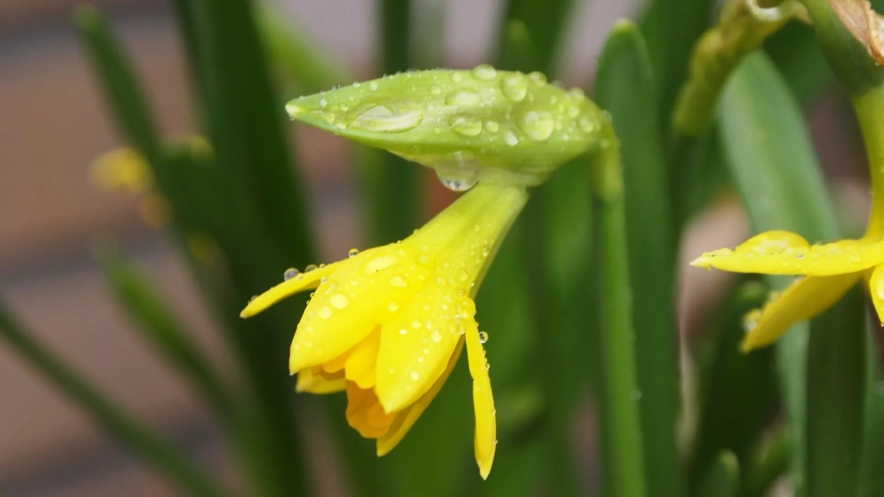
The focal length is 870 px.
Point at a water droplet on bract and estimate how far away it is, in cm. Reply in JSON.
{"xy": [386, 120], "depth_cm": 9.6}
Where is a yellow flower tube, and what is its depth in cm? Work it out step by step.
Position in the image: (403, 321)
Edges: (347, 419), (509, 186)
Size in pixels = sqrt((509 - 347)^2 + (419 - 186)^2) = 284 px
True size: about 3.1 cm
Depth = focal length * true size / size in pixels = 870 * 3.1 / 284 = 9.5 cm
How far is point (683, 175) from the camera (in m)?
0.141
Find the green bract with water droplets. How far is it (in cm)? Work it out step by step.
Position in the image: (463, 121)
Edges: (286, 108), (601, 137)
Size in pixels = sqrt((601 - 286)^2 + (137 - 108)^2) = 316 px
True size: about 3.7 cm
Depth = focal length * true size / size in pixels = 870 * 3.7 / 316 = 10.2 cm
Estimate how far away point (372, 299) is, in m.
0.093
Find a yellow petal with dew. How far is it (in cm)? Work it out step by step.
Position in the image: (482, 402)
Edges: (475, 325), (487, 476)
Size in pixels = sqrt((487 - 475)^2 + (476 - 325)^2) = 151 px
True size: about 1.6 cm
Depth = focal length * true size / size in pixels = 870 * 1.6 / 151 = 9.2 cm
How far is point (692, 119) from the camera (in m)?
0.130
